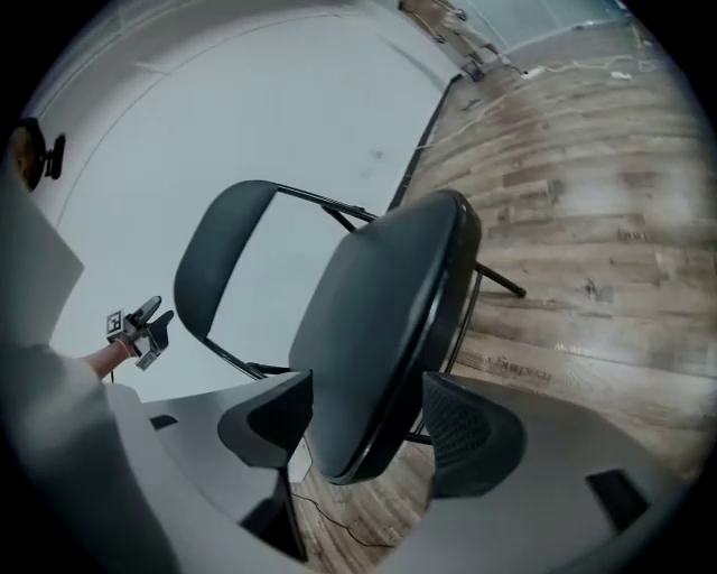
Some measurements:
Question: whats closer to the camera pixel (268, 213) or pixel (417, 177)
Answer: pixel (268, 213)

Question: Along the viewing direction, how far away is pixel (407, 151) in millimetres?
Answer: 1107

Question: whats closer to the camera pixel (485, 170) or pixel (262, 169)
Answer: pixel (485, 170)

